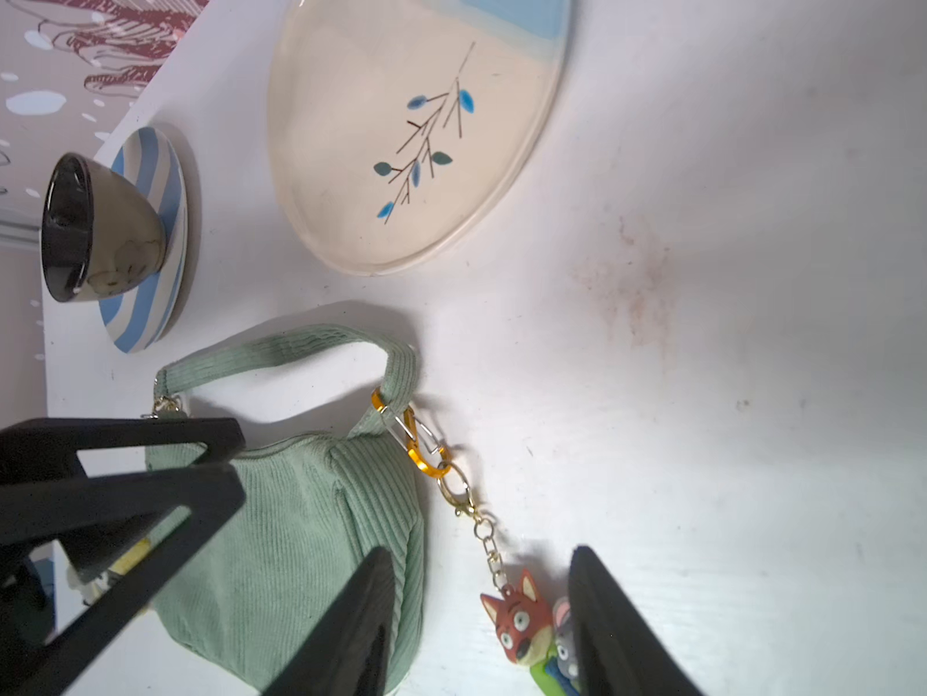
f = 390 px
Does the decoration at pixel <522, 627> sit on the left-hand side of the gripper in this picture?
no
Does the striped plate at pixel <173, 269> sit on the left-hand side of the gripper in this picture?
yes
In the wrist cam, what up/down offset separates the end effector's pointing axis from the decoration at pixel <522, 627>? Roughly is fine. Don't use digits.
down by eight centimetres
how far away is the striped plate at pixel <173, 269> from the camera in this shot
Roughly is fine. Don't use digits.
thirty-five centimetres
